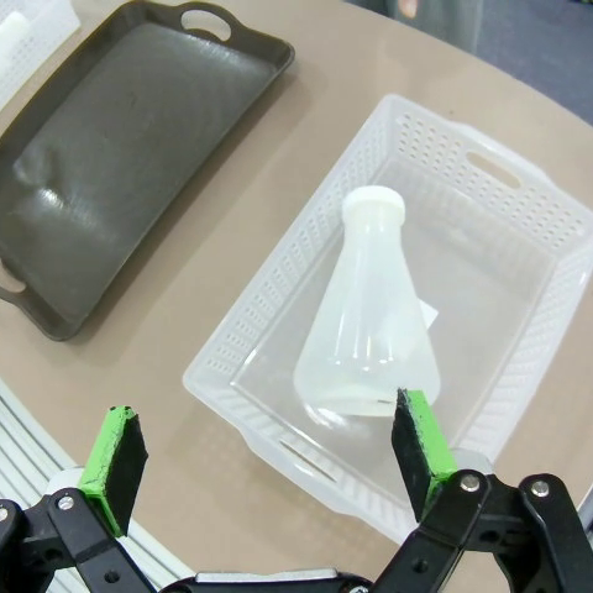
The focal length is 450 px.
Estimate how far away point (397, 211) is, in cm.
33.8
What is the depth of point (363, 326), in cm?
29.2
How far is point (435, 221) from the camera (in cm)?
37.5
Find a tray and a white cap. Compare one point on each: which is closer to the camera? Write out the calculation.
Tray: pixel (104, 147), depth ≈ 46.3 cm
White cap: pixel (371, 194), depth ≈ 33.5 cm
Comparison: 33.5 < 46.3
Answer: white cap
